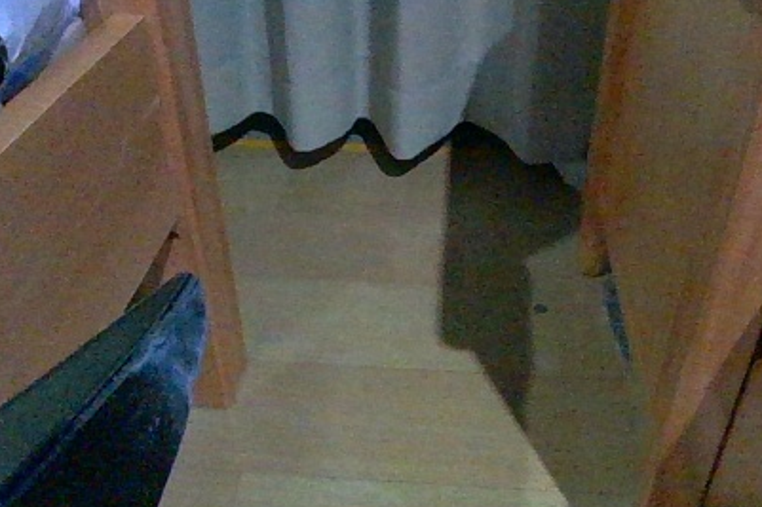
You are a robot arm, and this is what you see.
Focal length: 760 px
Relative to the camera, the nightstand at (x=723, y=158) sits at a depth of 0.393 meters.
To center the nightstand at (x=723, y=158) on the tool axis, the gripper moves 0.140 meters to the right and 0.132 meters down.
